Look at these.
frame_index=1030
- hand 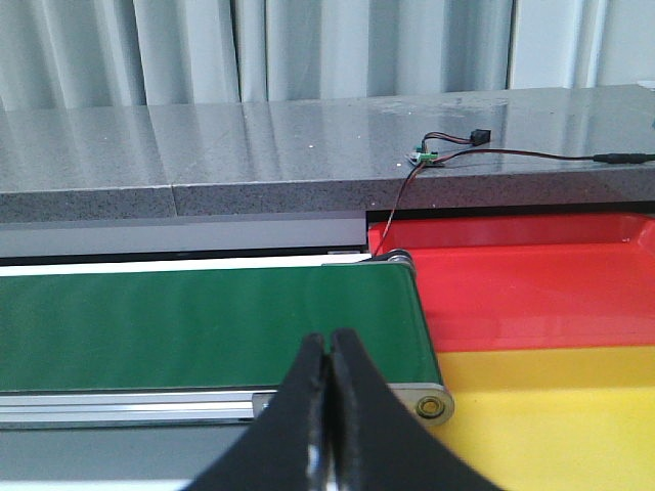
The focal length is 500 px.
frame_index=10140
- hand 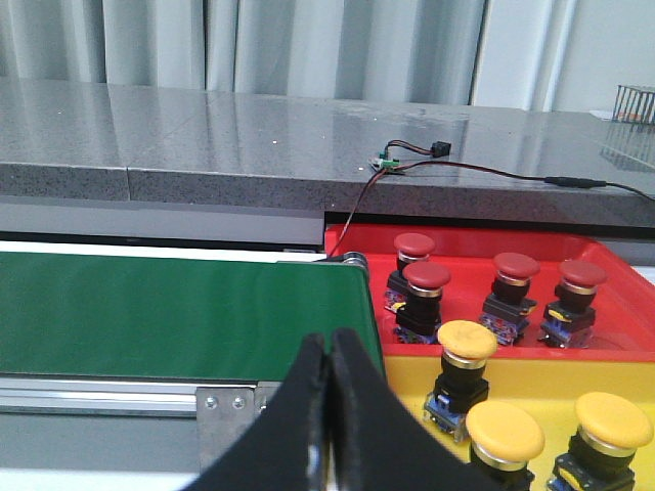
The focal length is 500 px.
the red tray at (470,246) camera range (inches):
23.8
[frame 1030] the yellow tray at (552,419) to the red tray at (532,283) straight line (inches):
7.5
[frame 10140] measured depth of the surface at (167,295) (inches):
14.6
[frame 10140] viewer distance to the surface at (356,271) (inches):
16.5
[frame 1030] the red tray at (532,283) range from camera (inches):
20.1
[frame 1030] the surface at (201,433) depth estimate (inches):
12.8
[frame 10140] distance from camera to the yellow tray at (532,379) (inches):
15.2
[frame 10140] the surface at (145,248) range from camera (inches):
23.2
